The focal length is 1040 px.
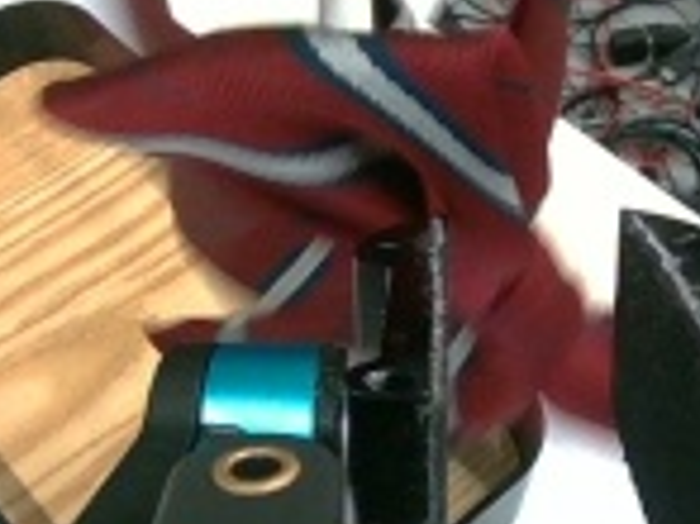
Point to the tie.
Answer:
(469,145)

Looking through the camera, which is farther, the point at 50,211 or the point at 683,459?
the point at 50,211

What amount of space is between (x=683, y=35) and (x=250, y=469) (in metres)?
1.39

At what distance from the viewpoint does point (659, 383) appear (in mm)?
93

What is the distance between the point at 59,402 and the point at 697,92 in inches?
45.91

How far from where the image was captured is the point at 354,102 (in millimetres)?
115

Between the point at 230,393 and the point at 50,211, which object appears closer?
the point at 230,393

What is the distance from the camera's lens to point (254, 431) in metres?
0.08

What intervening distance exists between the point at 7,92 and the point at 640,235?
242mm

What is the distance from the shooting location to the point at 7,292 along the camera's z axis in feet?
0.85

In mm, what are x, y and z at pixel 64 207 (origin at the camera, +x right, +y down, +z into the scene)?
(-74, -14, 276)

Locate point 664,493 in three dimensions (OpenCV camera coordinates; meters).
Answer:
(0.029, 0.021, 0.092)

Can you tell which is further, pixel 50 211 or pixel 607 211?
pixel 607 211

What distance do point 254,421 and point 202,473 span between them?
0.041 ft

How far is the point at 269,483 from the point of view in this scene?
0.224 ft

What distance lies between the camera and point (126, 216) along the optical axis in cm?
27.3

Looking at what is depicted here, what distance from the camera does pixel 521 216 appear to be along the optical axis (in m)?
0.14

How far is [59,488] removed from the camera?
0.740 feet
